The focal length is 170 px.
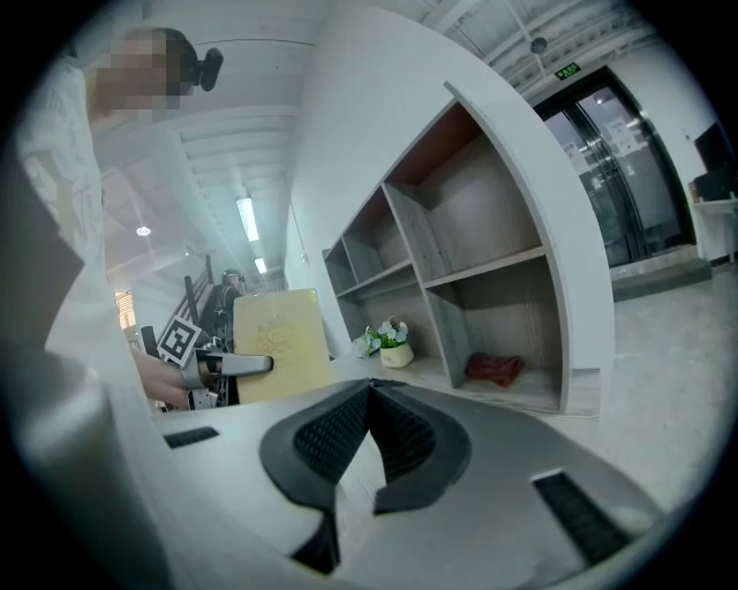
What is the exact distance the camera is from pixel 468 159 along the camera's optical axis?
319 mm

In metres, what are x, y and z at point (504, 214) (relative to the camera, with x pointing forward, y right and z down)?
(0.303, 0.292, -0.165)

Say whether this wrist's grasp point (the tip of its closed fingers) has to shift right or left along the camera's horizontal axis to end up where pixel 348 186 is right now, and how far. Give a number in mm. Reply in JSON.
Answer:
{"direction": "left", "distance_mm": 94}

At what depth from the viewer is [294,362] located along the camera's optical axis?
25.1cm

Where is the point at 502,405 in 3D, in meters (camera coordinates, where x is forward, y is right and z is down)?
(0.263, 0.269, 0.232)

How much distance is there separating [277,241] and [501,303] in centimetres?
316.6

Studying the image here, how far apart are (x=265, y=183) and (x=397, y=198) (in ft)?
8.017

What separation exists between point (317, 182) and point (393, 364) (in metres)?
1.221

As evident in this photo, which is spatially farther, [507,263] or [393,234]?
[393,234]

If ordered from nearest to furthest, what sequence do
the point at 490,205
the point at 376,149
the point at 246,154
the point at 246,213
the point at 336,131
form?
the point at 490,205 < the point at 376,149 < the point at 336,131 < the point at 246,154 < the point at 246,213

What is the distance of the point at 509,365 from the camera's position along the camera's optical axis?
32.7 centimetres

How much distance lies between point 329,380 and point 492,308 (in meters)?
0.409

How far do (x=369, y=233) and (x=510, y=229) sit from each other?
19.91 inches

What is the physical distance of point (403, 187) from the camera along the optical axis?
423 millimetres

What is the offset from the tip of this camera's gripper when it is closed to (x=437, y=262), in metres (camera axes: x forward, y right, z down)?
(0.321, 0.182, -0.127)

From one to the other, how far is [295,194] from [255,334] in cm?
184.2

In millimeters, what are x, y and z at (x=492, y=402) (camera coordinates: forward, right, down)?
(281, 259, 236)

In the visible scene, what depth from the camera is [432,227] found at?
446 mm

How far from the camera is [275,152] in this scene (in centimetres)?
154.2

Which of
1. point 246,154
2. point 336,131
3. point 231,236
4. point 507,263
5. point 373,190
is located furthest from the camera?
point 231,236

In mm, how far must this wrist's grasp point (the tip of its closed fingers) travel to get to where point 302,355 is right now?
191

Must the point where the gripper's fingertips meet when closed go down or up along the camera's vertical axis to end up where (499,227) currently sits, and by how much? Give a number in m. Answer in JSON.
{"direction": "up", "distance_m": 0.193}

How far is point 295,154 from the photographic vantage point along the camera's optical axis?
4.428ft

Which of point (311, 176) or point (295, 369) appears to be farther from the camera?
point (311, 176)

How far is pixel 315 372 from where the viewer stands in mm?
256

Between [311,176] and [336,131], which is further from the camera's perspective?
[311,176]

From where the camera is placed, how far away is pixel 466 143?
0.982ft
